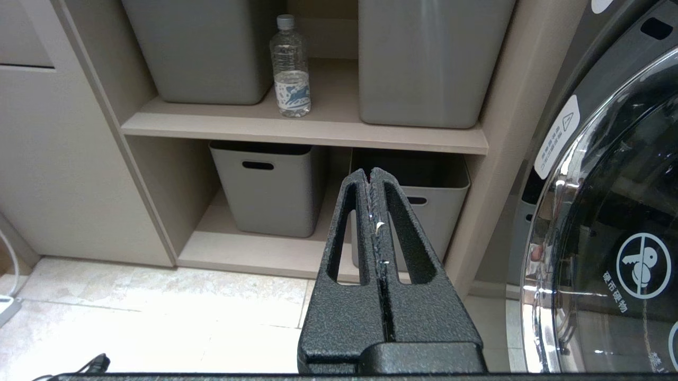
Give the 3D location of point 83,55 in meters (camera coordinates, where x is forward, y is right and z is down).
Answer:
(0.571, -0.437, -0.231)

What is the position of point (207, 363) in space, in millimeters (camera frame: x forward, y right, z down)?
(752, -295, 395)

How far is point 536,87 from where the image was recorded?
0.488 m

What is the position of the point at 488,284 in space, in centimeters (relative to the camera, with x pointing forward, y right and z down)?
(61.9, 28.2, 17.8)

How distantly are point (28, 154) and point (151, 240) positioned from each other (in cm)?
31.1

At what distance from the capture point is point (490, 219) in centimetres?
66.5

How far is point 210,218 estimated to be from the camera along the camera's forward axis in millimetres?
1034

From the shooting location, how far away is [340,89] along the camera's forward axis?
0.808 m

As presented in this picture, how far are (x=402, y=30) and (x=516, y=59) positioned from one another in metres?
0.184

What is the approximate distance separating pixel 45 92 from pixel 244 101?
0.356 meters

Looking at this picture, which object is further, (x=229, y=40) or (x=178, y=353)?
(x=178, y=353)

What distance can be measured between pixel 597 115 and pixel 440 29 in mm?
297

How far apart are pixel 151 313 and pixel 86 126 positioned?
1.561 feet

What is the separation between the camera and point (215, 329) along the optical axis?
2.655 feet

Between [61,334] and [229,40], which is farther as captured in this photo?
[61,334]

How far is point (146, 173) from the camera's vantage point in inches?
29.79

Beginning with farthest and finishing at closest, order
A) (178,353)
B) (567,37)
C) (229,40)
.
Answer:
(178,353)
(229,40)
(567,37)

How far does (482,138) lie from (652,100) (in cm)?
36.6

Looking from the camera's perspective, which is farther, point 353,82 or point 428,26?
point 353,82

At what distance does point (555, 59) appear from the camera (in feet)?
1.502

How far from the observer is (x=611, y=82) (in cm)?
30.5

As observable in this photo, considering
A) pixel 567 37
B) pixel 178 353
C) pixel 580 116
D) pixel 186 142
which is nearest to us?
pixel 580 116

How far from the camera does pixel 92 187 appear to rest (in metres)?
0.750
